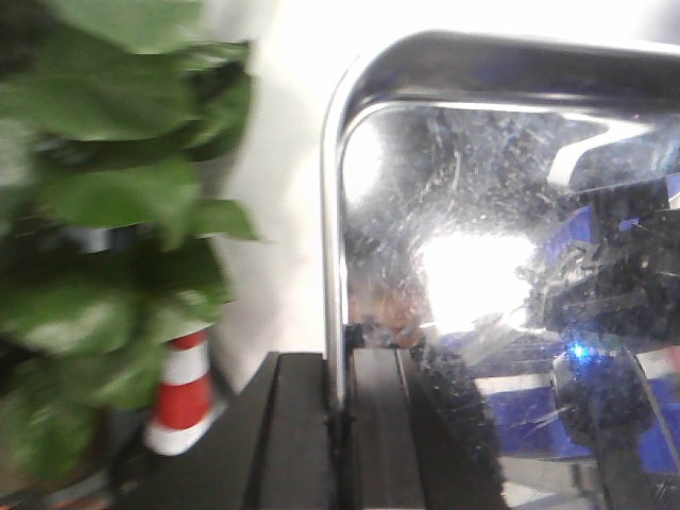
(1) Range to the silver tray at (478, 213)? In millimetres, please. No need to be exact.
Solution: 155 millimeters
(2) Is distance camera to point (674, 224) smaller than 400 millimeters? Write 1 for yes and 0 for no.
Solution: 1
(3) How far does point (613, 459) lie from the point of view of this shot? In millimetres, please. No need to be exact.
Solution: 156 millimeters
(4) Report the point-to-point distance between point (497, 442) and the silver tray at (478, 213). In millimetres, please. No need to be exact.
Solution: 66 millimeters
